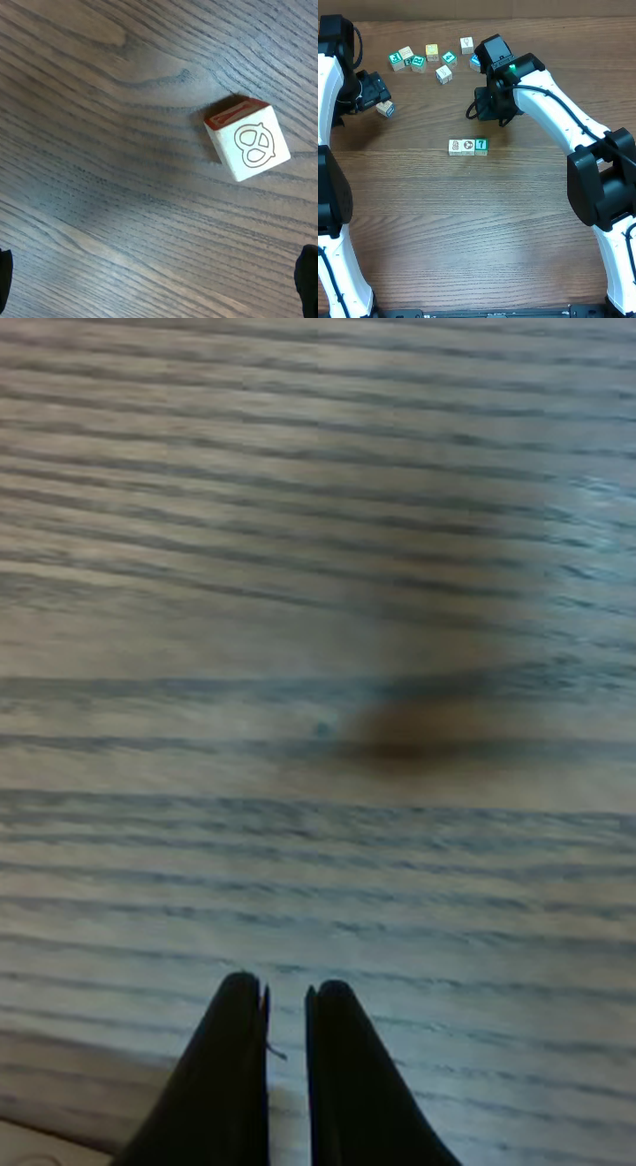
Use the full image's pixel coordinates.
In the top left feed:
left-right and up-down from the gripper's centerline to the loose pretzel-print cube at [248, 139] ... 52 millimetres right, 19 millimetres up
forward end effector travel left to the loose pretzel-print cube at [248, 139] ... 60 millimetres
